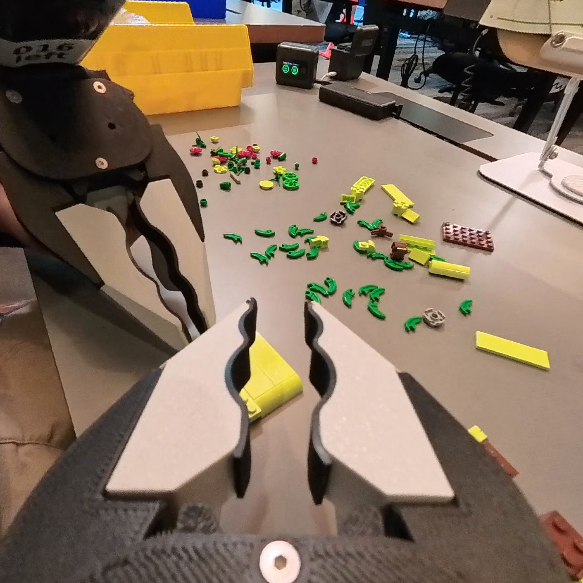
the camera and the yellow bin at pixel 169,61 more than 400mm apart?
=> yes
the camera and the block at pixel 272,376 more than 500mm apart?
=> no
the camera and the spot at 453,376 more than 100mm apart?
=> yes
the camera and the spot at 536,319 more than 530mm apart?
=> no
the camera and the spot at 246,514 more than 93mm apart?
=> yes
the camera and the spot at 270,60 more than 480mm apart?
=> yes
